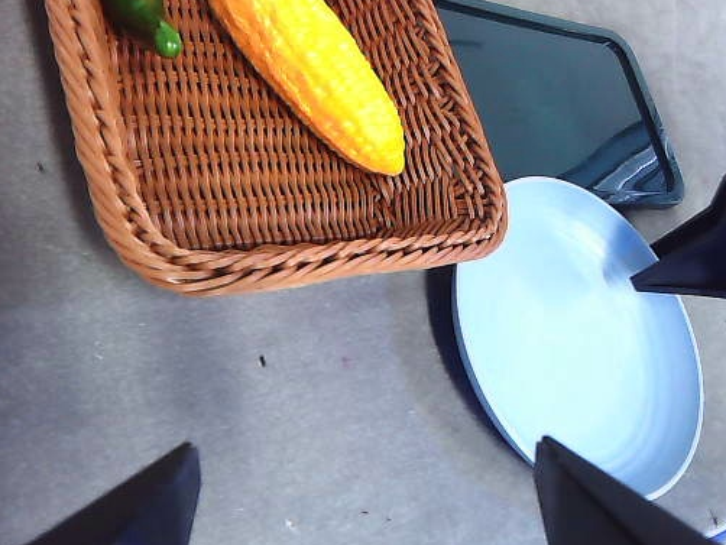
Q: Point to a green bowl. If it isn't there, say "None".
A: None
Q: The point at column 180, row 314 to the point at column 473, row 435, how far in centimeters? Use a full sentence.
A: The vector from the point at column 180, row 314 to the point at column 473, row 435 has a length of 16.6 cm.
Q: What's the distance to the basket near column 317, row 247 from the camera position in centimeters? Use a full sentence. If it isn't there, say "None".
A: The camera depth at the basket near column 317, row 247 is 26.1 cm.
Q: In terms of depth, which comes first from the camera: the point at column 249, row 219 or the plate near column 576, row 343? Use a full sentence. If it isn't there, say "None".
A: Between the point at column 249, row 219 and the plate near column 576, row 343, the lens is nearest to the point at column 249, row 219.
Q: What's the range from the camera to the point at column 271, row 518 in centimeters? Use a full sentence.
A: The camera depth at the point at column 271, row 518 is 27.6 cm.
